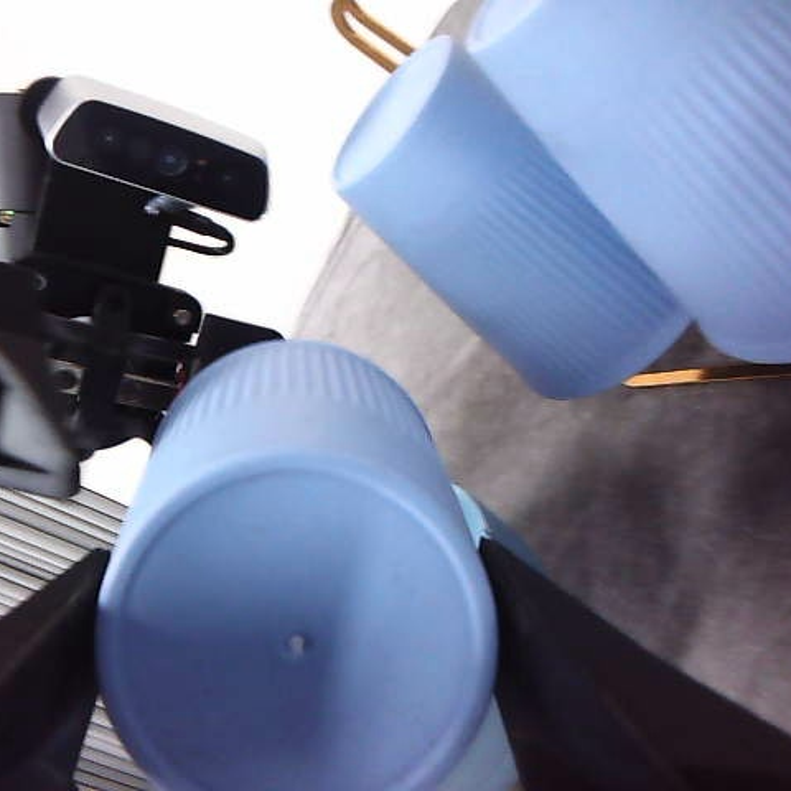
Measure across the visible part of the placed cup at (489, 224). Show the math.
Physical size ≈ 12.2 cm
Endpoints: (378, 94), (621, 379)
Size in pixels = √((621 − 378)² + (379 − 94)²) = 375 px
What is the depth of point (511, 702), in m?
0.104
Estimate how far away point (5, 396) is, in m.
0.193
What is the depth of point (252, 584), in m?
0.101
